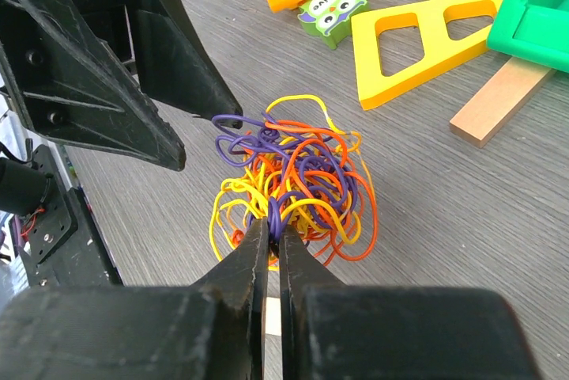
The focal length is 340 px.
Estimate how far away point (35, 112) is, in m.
0.163
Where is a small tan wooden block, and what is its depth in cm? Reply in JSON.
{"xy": [519, 78], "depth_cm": 22.5}
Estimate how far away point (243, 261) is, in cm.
9.8
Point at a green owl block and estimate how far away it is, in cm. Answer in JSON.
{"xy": [329, 25], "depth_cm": 31.5}
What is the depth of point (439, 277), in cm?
21.5
